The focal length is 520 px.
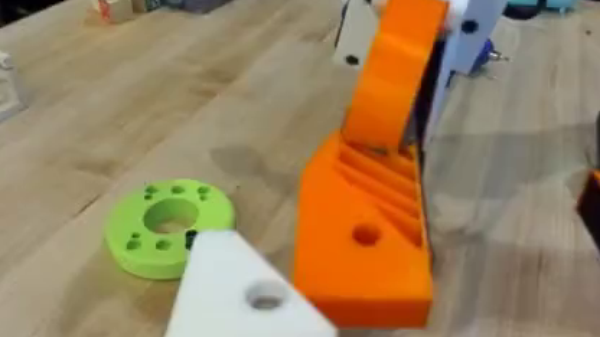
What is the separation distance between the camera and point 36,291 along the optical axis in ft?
1.154

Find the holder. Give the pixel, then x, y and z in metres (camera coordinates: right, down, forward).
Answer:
[241, 323], at (-0.011, 0.031, 0.105)

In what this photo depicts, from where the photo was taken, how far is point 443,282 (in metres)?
0.361

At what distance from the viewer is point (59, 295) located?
0.349 metres

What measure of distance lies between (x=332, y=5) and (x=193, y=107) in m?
0.335

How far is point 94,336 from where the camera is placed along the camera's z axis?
326 mm

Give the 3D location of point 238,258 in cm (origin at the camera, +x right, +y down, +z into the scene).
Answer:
(-1.4, 2.1, 12.4)

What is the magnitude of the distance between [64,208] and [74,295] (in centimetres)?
9.0

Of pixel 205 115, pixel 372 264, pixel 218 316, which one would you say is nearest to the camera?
pixel 218 316

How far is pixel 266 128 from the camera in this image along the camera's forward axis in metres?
0.507

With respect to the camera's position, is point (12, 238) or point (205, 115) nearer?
point (12, 238)

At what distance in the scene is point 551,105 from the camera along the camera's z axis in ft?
1.837

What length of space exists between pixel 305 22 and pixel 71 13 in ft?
1.005

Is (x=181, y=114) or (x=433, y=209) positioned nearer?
(x=433, y=209)

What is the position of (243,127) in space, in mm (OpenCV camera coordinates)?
(-54, -39, 508)

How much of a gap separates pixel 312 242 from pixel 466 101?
471 millimetres

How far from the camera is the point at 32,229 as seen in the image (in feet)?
1.298

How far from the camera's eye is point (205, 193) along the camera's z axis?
15.93 inches
